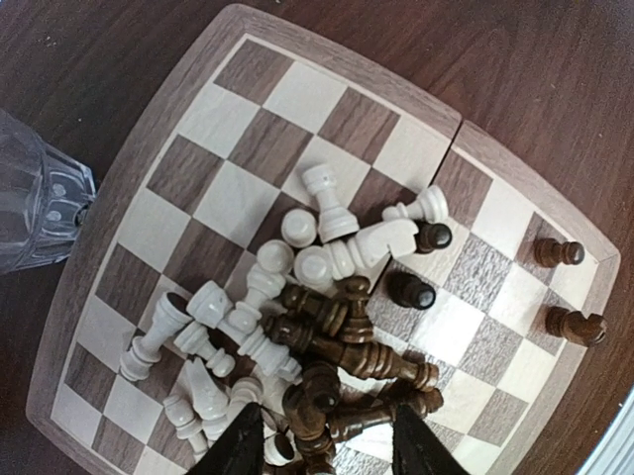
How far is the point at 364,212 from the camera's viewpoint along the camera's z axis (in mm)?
148

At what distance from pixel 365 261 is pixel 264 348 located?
0.054 m

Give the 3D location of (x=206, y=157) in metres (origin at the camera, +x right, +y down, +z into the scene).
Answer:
(-0.056, -0.042, 0.146)

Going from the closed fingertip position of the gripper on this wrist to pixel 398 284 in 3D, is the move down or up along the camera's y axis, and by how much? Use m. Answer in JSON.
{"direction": "up", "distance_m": 0.037}

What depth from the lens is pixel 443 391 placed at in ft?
0.491

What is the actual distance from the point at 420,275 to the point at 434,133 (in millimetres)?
69

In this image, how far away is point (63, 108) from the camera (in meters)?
0.164

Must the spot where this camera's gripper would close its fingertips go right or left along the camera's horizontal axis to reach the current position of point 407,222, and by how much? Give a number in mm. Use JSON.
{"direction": "right", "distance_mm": 31}

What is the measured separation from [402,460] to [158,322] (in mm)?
109

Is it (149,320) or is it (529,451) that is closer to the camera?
(149,320)

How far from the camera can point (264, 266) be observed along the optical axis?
0.122m

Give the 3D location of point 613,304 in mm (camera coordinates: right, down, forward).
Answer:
(216, 43, 184)

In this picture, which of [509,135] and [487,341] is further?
[509,135]

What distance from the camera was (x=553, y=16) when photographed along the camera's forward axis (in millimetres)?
186

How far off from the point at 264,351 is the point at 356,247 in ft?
0.185

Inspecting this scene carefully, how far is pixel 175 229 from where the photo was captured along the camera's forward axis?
144mm

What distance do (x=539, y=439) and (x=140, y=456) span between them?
26.0cm

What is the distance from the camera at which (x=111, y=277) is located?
0.467ft

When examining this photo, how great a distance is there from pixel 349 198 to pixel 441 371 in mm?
95

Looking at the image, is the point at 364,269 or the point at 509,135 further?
the point at 509,135

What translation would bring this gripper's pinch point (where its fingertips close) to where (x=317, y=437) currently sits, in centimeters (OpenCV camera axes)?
(-0.5, 3.0, 3.6)

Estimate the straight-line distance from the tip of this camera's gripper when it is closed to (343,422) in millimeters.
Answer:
45

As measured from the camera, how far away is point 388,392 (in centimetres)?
14.7

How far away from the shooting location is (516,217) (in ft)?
0.502

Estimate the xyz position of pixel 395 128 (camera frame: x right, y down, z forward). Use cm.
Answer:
(3.3, -5.7, 15.0)
